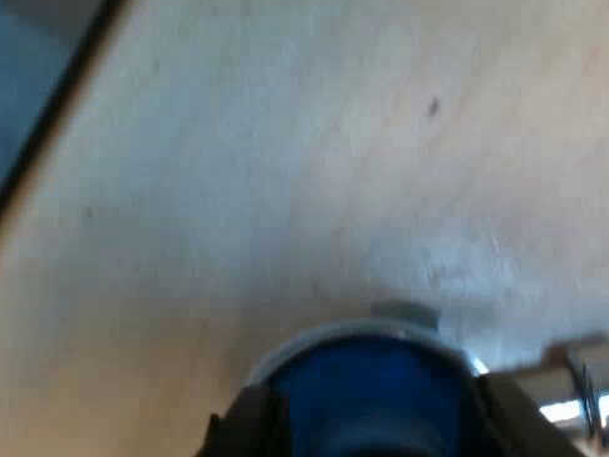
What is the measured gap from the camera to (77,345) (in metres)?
0.181

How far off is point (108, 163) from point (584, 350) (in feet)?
0.388

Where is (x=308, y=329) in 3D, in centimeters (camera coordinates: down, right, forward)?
(2.4, 0.1, 17.9)

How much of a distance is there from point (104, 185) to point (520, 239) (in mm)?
99

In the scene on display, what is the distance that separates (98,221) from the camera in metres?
0.184

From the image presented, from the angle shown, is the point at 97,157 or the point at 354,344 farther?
the point at 97,157

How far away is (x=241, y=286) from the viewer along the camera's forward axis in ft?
0.592

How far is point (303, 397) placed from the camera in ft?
0.436

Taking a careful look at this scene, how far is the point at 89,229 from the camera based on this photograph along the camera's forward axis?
184 millimetres

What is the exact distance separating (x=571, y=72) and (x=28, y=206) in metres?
0.132

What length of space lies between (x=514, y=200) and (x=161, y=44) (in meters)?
0.091

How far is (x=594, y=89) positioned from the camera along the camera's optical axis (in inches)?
7.11

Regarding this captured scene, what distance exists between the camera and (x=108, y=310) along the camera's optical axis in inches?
7.15

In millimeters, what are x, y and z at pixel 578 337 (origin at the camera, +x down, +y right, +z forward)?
(26, 64, 175)

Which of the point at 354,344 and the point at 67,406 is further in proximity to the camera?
the point at 67,406

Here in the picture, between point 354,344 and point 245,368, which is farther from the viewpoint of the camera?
point 245,368

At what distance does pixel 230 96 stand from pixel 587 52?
85mm

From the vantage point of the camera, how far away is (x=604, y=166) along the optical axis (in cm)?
17.9

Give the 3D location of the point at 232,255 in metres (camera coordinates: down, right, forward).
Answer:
(0.006, -0.017, 0.181)

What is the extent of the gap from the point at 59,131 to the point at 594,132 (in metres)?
0.126

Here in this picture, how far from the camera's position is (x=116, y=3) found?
7.41 inches
